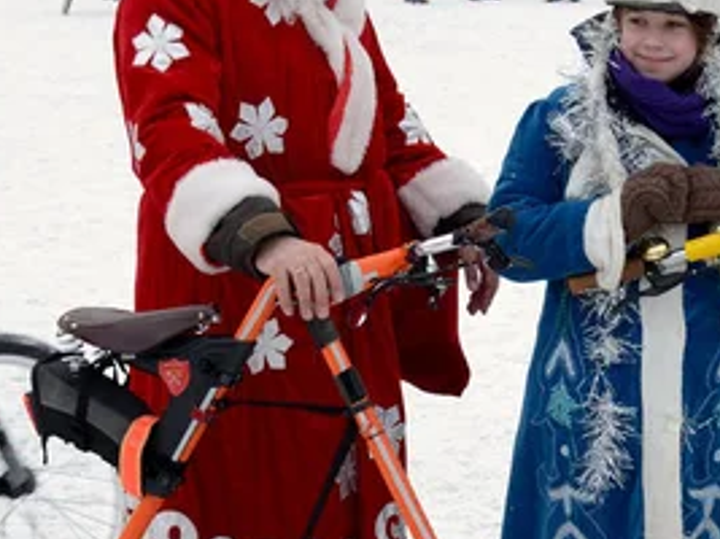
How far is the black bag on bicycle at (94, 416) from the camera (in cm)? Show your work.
Opposite edges: (36, 363), (145, 415)
Physical size ≈ 16.0 cm
Size in the image = √((145 - 36)² + (415 - 363)²) = 121 px
Focal length ≈ 1930 px
Distance from the camera = focal length × physical size / size in the image = 1930 × 16.0 / 121 = 255.2 cm
